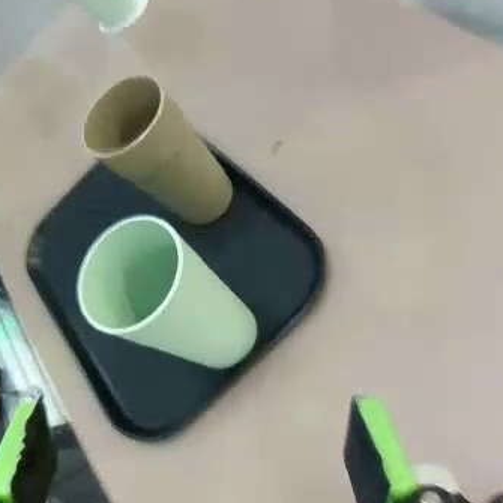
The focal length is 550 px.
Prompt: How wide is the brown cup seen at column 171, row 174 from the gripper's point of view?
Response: 6.9 cm

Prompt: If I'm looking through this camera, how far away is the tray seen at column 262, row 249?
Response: 51.7 cm

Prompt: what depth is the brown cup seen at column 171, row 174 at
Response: 47.5 cm

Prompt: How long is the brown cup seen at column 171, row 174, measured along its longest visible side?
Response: 16.7 cm

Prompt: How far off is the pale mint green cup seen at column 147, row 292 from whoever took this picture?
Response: 44.6 cm

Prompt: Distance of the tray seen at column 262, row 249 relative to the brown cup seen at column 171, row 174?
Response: 11.5 cm

